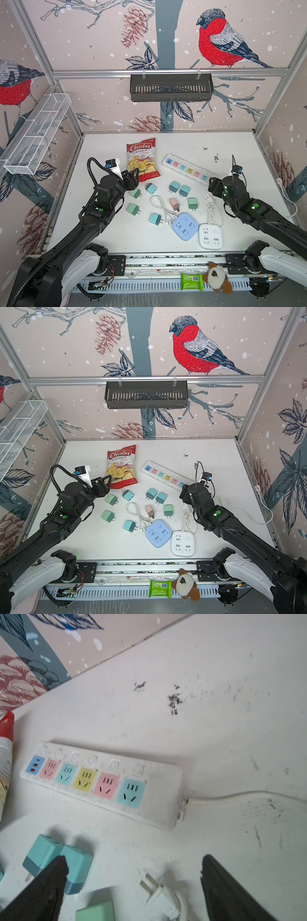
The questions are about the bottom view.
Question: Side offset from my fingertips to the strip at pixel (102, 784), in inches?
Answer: 1.8 inches left

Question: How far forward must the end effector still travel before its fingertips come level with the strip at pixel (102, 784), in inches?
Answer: about 6.1 inches

